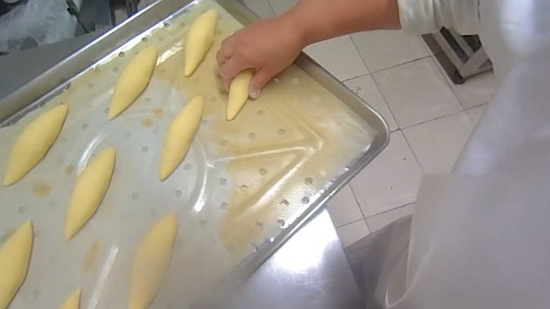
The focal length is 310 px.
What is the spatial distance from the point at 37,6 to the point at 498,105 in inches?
47.36

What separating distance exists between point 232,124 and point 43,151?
26.5cm

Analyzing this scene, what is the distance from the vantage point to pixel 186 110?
17.63 inches

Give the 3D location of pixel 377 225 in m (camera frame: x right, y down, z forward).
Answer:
(0.382, 0.270, 1.204)

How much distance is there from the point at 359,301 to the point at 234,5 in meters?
0.472

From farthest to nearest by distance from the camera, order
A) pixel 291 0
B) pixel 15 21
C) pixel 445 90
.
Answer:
pixel 291 0 → pixel 445 90 → pixel 15 21

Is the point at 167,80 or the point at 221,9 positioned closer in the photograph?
the point at 167,80

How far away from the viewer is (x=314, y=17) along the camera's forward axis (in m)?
0.370

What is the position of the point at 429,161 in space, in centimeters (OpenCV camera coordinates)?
(61.9, 3.2, 131.6)

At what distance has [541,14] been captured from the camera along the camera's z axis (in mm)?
200

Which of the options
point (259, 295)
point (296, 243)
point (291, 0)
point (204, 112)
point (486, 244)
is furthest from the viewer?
point (291, 0)

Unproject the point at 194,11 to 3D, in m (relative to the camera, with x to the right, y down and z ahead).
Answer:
(-0.138, -0.243, 0.531)

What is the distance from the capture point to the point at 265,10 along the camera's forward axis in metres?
1.655

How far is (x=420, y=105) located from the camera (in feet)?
4.713

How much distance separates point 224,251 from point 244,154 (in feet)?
0.441

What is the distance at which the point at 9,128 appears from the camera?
0.426m

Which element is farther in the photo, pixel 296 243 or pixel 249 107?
pixel 249 107

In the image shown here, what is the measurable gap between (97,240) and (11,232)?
119 millimetres

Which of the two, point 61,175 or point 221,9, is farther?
point 221,9

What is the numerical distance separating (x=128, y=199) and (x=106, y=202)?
2.8 cm

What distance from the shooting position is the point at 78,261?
0.373m

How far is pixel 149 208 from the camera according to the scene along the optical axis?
402 mm

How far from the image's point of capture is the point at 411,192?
1257mm
